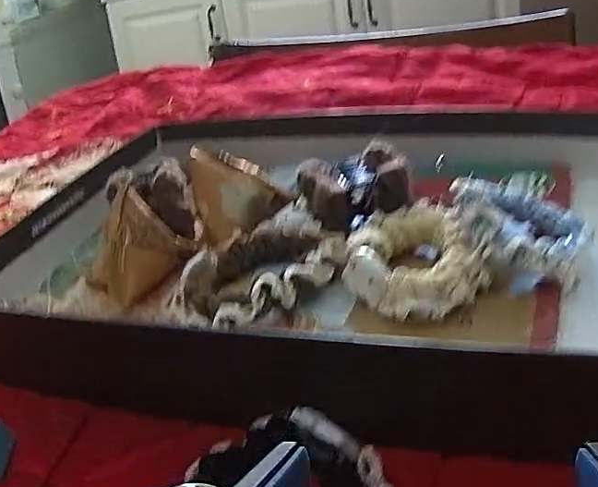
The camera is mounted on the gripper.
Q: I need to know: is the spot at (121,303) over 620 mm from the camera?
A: no
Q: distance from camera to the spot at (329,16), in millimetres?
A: 1855 mm
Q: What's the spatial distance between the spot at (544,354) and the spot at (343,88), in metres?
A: 0.421 m
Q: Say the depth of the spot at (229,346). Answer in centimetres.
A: 21.3 cm
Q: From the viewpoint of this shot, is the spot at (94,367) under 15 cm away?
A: no
